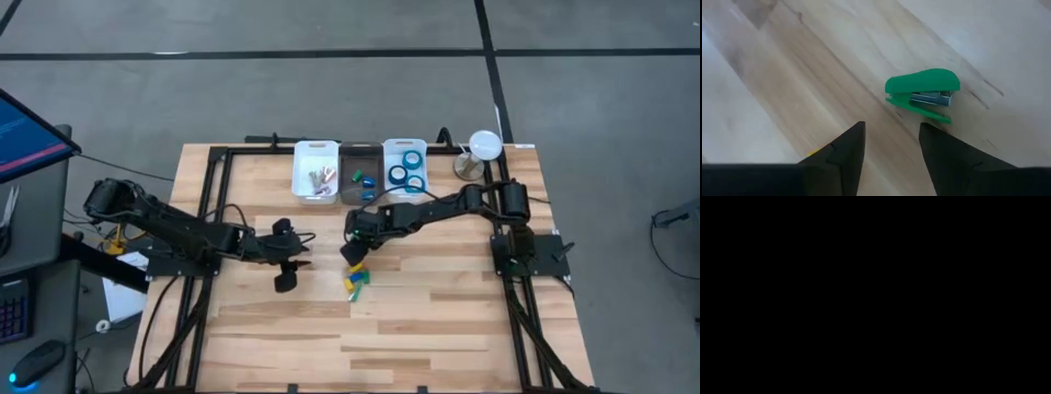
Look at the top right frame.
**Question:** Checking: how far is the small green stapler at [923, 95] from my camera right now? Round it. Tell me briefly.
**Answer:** Approximately 0.10m.

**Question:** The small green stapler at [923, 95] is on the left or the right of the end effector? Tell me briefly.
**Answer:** Right, no doubt.

